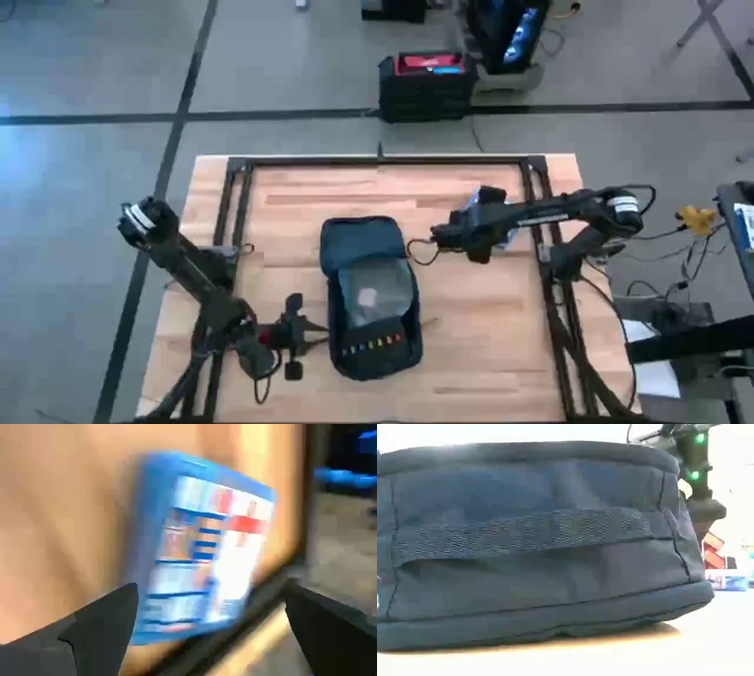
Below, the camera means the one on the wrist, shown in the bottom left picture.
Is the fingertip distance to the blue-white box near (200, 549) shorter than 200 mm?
Yes.
